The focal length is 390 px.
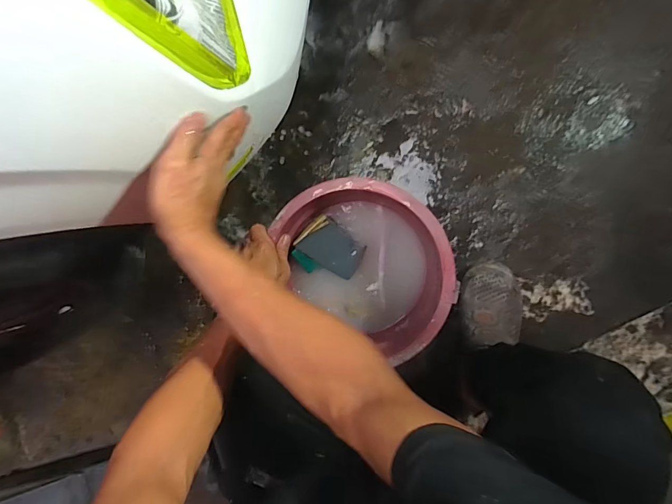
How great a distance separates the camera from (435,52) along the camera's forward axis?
28.39 inches

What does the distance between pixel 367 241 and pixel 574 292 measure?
39.8 cm

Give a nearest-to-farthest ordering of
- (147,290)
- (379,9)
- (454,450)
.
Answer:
(454,450) → (379,9) → (147,290)

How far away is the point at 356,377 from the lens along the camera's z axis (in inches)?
13.16

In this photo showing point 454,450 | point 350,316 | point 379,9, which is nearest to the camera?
point 454,450

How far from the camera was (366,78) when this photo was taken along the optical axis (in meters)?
0.746

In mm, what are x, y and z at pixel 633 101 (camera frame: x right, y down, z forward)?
(516, -260, 677)

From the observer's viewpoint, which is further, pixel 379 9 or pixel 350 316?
pixel 379 9

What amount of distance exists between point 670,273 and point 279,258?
2.299 ft

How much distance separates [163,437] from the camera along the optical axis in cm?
35.2

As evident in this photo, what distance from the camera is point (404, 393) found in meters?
0.336

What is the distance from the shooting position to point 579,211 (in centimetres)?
70.3

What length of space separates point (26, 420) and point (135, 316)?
356 millimetres

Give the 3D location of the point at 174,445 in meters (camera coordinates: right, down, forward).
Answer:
(-0.147, 0.177, 0.355)

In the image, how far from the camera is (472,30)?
0.712 metres

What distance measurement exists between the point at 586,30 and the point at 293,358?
2.445 ft

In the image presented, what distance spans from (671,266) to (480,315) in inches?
14.17

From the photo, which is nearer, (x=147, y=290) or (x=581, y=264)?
(x=581, y=264)

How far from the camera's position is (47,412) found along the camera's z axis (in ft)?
2.856

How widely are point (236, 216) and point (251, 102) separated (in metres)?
0.387

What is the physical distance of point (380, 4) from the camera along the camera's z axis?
29.10 inches

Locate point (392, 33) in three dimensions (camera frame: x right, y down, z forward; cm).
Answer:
(10.6, -41.1, 73.5)

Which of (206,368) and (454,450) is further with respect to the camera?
(206,368)
